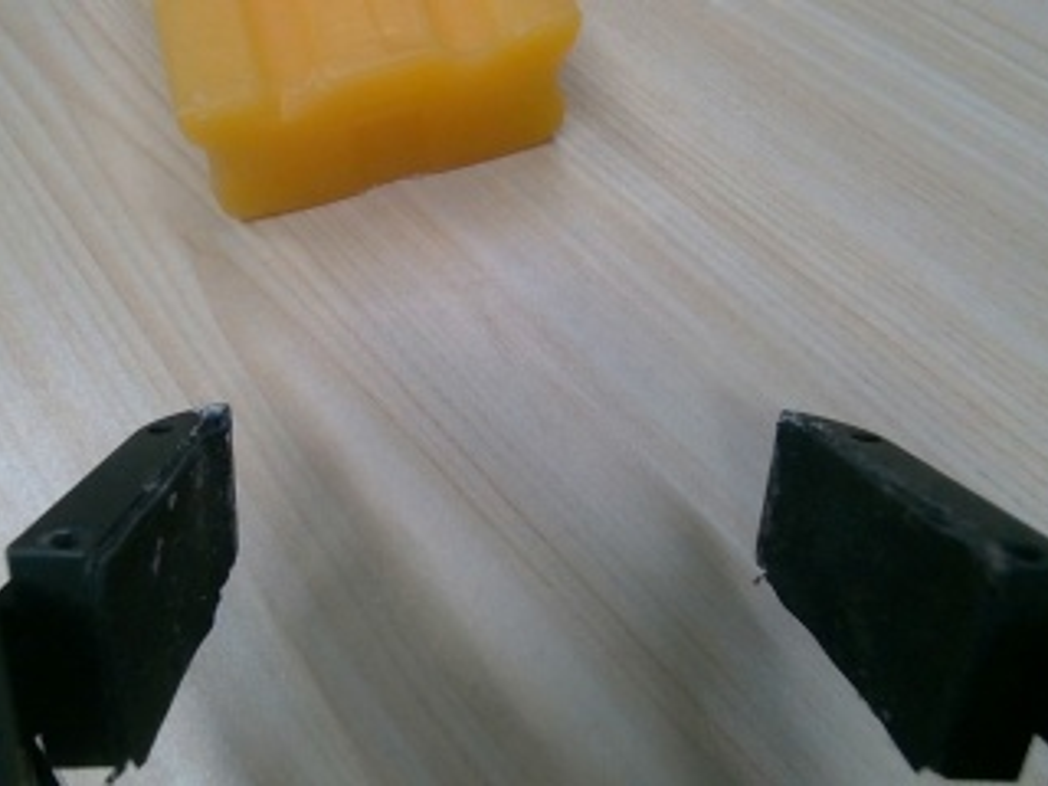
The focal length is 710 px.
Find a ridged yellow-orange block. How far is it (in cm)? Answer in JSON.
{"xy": [345, 93], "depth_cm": 12.4}
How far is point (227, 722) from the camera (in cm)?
11.4
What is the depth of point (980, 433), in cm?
12.8
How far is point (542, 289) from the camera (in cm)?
14.0
